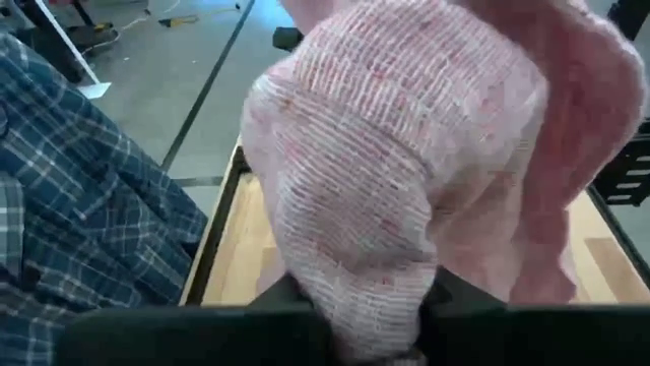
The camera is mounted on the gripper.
between the point at <258, 342> and the pink weave at <376, 193> which is further from camera the pink weave at <376, 193>
Depth estimate for the point at <56, 41>, please. 3049 millimetres
What's the distance to the point at <502, 341> from the camera position? 40 millimetres
Could you tell me how far apart the point at <56, 41> and the pink weave at <376, 193> really are? 4158 millimetres
Report the depth value at the point at <459, 282>. 68 millimetres
For this image, determine the depth of the point at <161, 184>. 600 millimetres
Depth-wise, which is further back, the point at <303, 121> or the point at <563, 352>? the point at <303, 121>
